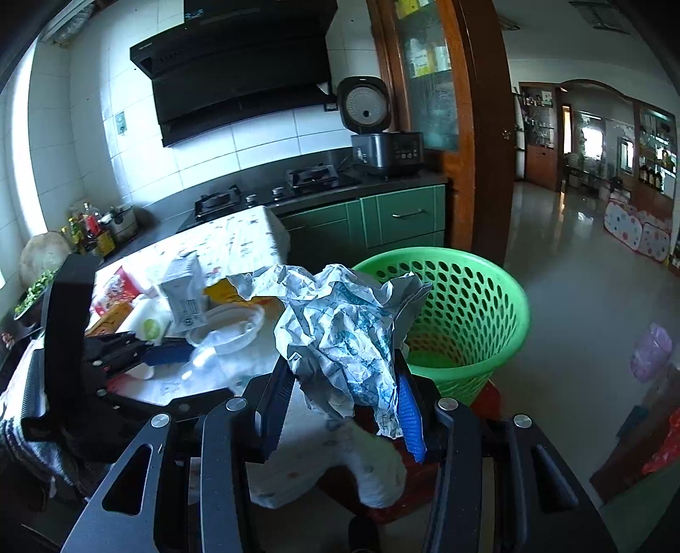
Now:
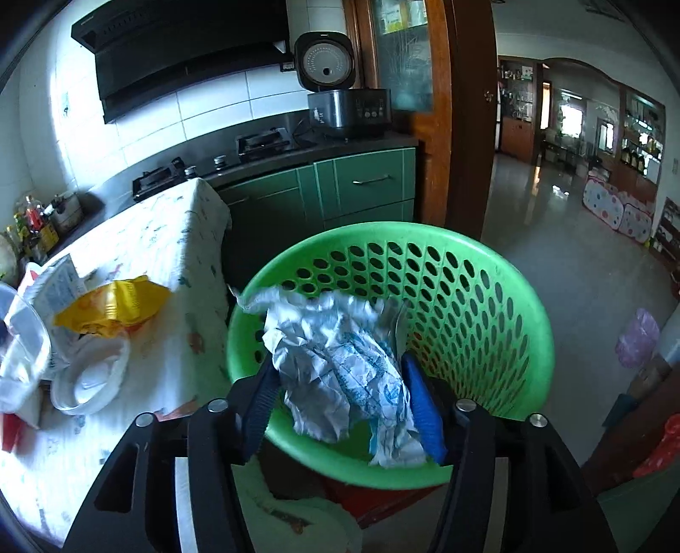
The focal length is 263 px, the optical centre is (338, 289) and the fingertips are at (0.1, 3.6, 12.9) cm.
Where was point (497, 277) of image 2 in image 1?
[498, 281]
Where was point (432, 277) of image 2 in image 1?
[456, 286]
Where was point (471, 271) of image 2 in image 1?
[481, 279]
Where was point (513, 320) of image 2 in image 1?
[512, 317]
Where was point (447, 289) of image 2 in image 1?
[466, 293]
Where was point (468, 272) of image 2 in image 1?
[480, 280]
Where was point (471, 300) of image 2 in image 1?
[482, 300]
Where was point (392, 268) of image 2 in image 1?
[428, 280]
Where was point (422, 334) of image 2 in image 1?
[449, 330]
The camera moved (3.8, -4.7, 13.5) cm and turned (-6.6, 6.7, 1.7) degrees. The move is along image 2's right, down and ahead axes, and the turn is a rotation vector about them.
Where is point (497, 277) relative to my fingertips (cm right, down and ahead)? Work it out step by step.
Same point in image 1: (498, 281)
Lens distortion: too large to triangulate
Depth by eye ~ 23.0 cm
Right of the camera ~ 16.1 cm
Down from the camera ~ -1.2 cm
Offset = (right, down, depth) - fingertips = (16.1, -1.2, 23.0) - (0.1, 3.6, 12.9) = (16.0, -4.8, 10.1) cm
Between the fingers? no
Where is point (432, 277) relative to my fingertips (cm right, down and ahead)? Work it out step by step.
Same point in image 1: (456, 286)
Lens distortion: small
With the camera's turn undone = (456, 286) rotated by (6.6, -6.7, -1.7) degrees = (421, 253)
Shift in y = 253 - 277 = -24 px
Pixels from centre = 253 - 289 = -36 px
Depth = (focal length * move down - pixels from centre * move ahead) / shift = (263 * (-4.7) - (-36) * 13.5) / (-24) = (-1236.1 - (-486)) / (-24) = -750.1 / (-24) = 31.3 cm
Right of the camera ~ 11.8 cm
Down from the camera ~ -1.5 cm
Offset = (right, down, depth) - fingertips = (11.8, -1.5, 31.3) - (0.1, 3.6, 12.9) = (11.7, -5.1, 18.4) cm
Between the fingers? no
